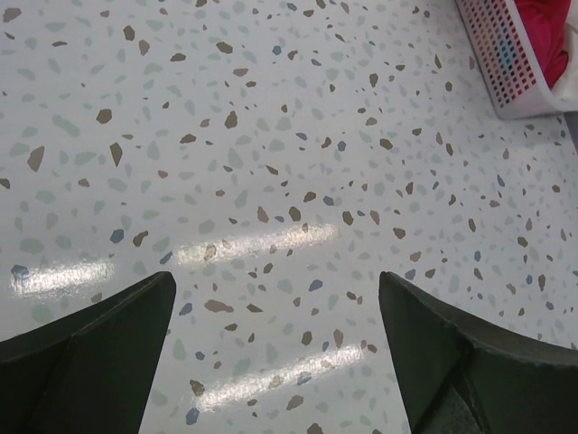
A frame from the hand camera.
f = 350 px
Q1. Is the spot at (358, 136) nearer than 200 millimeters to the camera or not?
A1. no

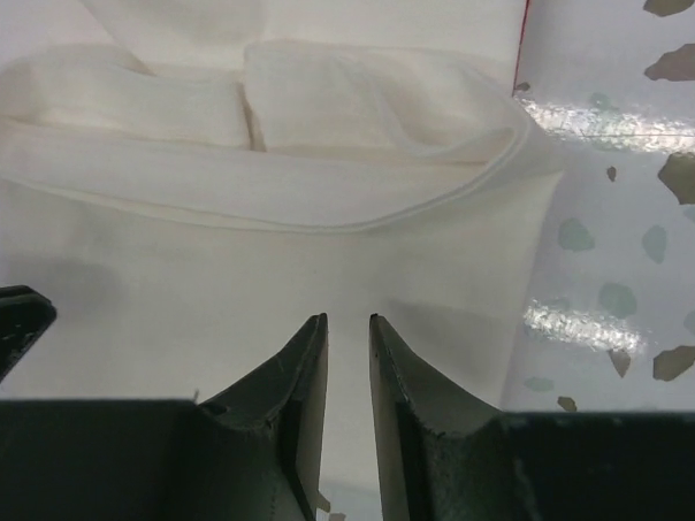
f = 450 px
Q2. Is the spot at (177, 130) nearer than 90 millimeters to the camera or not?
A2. no

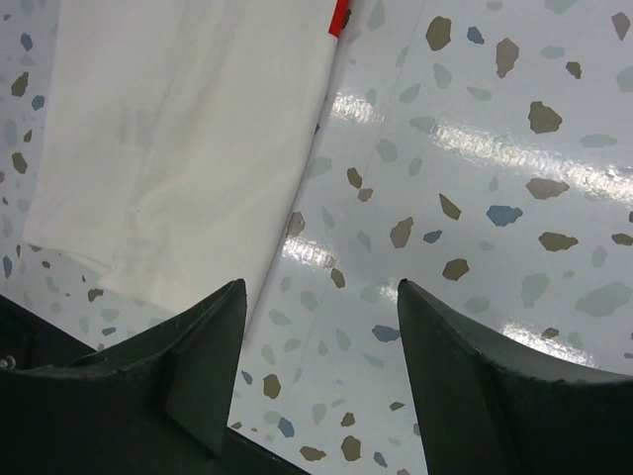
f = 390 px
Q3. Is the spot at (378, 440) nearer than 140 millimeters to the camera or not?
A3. no

